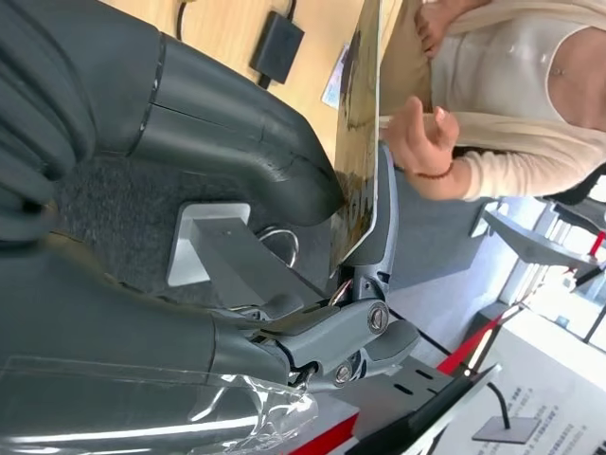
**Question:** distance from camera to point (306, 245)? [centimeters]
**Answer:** 206.5 cm, roughly.

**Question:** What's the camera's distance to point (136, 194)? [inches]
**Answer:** About 52.0 in from the camera.

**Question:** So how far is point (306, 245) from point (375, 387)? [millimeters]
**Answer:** About 1155 mm, straight-line.

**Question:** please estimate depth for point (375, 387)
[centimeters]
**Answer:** I'd say 95.7 cm.

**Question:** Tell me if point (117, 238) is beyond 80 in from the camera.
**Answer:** Nope.

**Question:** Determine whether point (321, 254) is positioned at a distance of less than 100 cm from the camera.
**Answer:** Nope.

